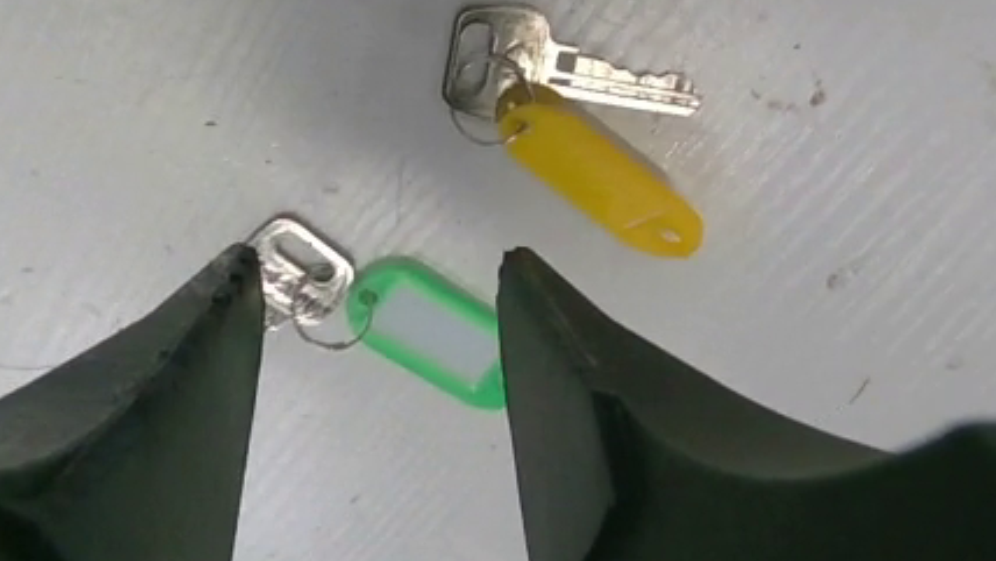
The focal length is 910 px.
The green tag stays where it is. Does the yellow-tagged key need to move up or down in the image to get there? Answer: Down
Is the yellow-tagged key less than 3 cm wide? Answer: Yes
